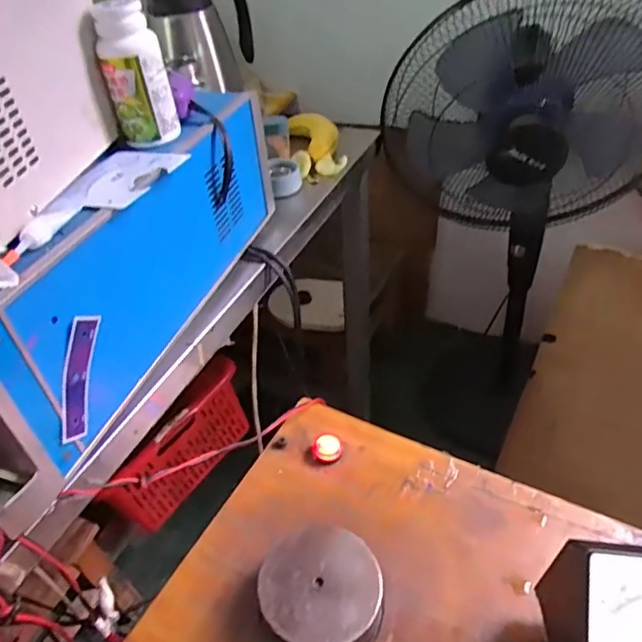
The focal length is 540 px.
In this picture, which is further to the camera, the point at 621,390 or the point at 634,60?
the point at 621,390

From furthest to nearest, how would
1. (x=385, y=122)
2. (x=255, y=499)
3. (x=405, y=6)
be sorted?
(x=405, y=6) → (x=385, y=122) → (x=255, y=499)

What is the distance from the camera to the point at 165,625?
41.1 cm

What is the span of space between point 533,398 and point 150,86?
88.6cm

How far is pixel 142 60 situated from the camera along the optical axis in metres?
0.43

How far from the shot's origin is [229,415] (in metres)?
1.08

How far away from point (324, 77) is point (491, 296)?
0.71m

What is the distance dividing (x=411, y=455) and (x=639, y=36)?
61.1 centimetres

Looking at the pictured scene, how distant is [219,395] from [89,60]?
2.383 ft

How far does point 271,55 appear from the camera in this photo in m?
1.28

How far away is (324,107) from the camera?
1442 mm

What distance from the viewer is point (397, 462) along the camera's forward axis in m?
0.53

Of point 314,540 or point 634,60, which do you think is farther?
point 634,60

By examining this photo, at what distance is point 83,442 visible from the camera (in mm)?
380

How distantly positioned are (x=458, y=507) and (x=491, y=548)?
0.145 feet

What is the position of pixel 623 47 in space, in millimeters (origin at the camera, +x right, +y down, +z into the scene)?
(395, -357, 720)

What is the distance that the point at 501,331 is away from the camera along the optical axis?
1292 millimetres

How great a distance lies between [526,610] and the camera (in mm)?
418

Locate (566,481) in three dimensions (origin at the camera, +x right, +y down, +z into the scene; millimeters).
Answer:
(440, 288, 979)

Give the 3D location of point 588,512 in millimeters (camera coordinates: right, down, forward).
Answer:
(233, 168, 479)

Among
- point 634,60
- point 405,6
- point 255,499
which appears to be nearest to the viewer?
point 255,499

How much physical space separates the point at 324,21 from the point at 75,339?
1173 mm

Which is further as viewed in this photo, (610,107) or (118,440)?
(610,107)
